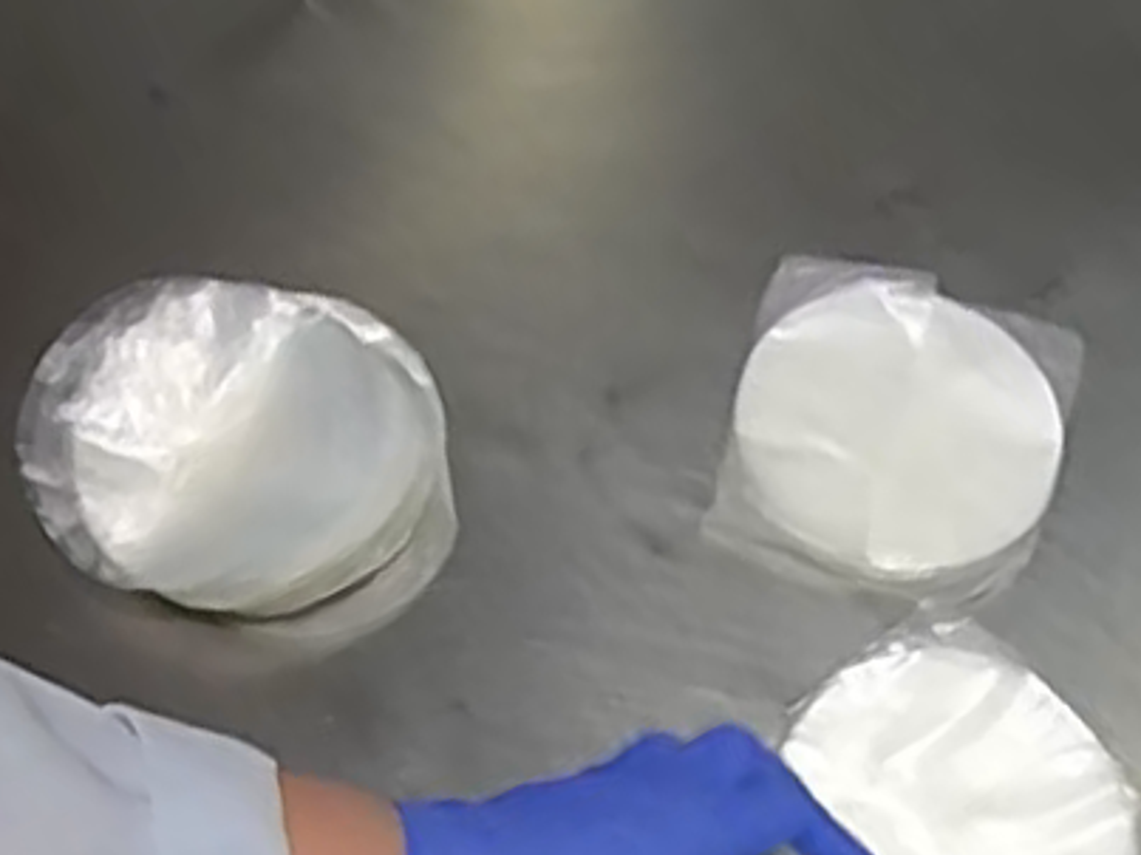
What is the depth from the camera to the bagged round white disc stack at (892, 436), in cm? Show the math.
Edge pixels: (734, 391), (1062, 472)
Physical span across the view ≈ 13.1 cm
Span in the image = √((1062 − 734)² + (472 − 391)²) = 338 px
Focal length ≈ 1620 px
Depth = focal length × physical span ÷ span in the image = 1620 × 13.1 ÷ 338 = 62.8 cm
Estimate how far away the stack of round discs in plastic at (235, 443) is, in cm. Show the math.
Edge pixels: (19, 465), (449, 465)
Physical span across the view ≈ 16.3 cm
Span in the image = 449 − 19 = 430 px
Depth = focal length × physical span ÷ span in the image = 1620 × 16.3 ÷ 430 = 61.4 cm
